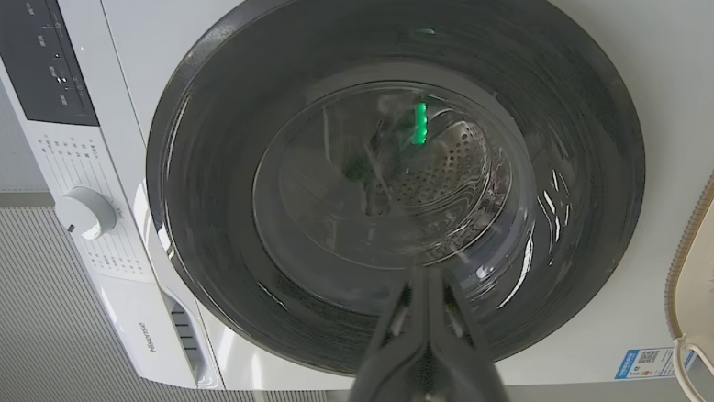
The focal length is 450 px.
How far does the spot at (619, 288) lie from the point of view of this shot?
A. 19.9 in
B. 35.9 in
A
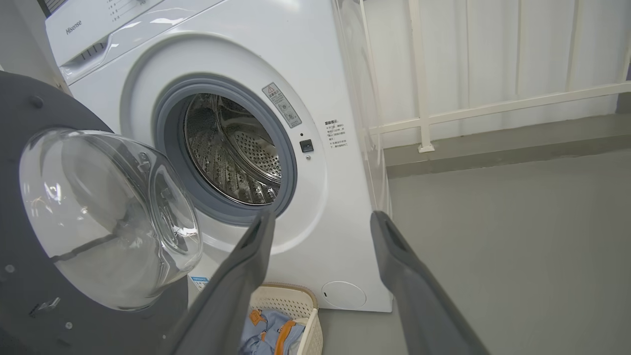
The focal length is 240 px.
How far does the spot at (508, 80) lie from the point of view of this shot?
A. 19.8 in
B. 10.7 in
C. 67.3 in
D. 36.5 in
D
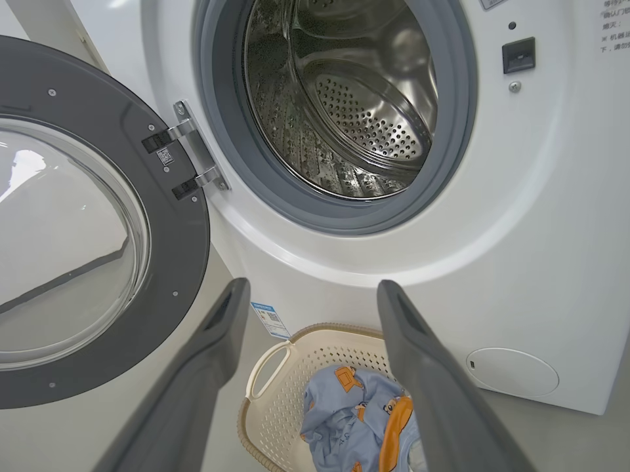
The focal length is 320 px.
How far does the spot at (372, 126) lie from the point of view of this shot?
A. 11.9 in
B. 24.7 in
B
